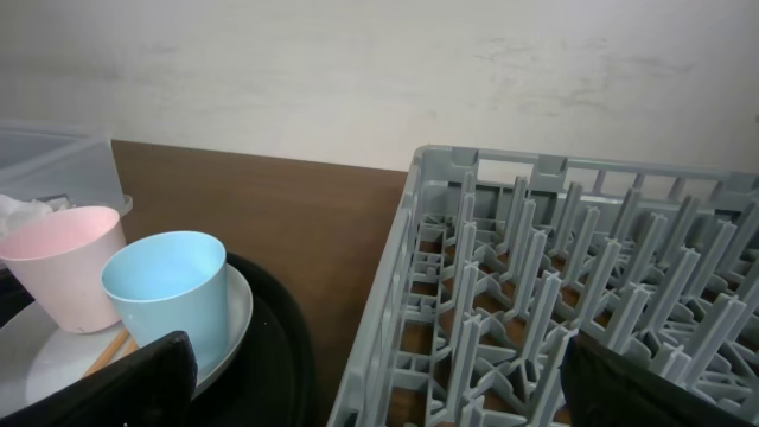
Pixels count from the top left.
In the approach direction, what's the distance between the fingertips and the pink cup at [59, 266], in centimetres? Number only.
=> 15.4
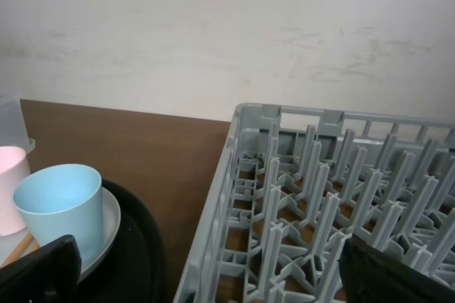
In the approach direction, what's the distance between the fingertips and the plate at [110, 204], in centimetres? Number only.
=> 20.8
